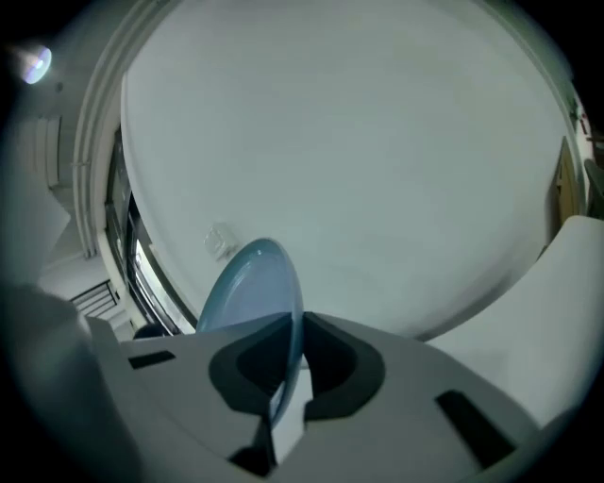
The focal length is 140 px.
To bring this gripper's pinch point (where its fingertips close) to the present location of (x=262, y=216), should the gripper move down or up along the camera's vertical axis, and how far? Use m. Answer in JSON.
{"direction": "up", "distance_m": 0.114}

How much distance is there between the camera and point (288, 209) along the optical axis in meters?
0.323

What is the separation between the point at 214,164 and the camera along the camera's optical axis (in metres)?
0.335

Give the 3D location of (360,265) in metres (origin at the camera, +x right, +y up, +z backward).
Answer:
(0.132, -0.056, -0.312)

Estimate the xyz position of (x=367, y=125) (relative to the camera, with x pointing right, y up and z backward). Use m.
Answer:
(0.133, 0.240, -0.234)

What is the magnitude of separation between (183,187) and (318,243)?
0.479 m

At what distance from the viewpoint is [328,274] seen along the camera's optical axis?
0.337 meters

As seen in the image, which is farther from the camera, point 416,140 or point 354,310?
point 354,310

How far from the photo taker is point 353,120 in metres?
0.237

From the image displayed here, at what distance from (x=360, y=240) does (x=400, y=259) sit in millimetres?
105

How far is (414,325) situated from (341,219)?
1.221 feet

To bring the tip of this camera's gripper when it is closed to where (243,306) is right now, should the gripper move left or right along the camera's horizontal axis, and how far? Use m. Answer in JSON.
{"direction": "left", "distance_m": 0.067}

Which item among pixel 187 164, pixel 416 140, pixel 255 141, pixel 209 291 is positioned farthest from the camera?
pixel 209 291

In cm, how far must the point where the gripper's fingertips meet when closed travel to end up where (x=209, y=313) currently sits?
15.1

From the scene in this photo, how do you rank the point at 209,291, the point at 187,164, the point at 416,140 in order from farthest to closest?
the point at 209,291 > the point at 187,164 > the point at 416,140

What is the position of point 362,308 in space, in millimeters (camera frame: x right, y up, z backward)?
(154, -176, -335)

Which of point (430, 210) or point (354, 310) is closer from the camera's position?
point (430, 210)

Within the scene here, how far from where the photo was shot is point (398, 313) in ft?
1.024

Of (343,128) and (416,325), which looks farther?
(416,325)

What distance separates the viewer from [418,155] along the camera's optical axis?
22.3 cm

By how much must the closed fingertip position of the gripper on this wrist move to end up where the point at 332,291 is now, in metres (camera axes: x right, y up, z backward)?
(0.080, -0.072, -0.237)

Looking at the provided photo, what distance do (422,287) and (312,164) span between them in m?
0.390

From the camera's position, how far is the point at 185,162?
0.355m

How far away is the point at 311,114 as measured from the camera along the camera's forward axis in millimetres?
252

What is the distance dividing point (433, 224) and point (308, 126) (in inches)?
13.79

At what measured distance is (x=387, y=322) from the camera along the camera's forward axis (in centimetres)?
32.5
